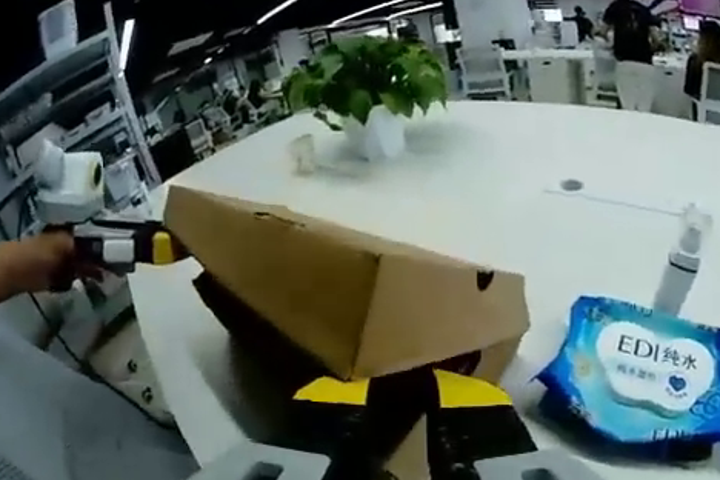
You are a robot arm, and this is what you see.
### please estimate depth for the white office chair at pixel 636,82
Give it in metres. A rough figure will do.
2.00

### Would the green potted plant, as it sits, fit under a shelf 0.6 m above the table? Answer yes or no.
yes

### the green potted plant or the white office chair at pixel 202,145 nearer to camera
green potted plant

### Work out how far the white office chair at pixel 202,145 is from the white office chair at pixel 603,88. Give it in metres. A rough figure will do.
5.24

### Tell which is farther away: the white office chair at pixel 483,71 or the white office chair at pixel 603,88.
white office chair at pixel 483,71

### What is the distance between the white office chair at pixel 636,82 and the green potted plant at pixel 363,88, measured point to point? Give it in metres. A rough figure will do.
2.58

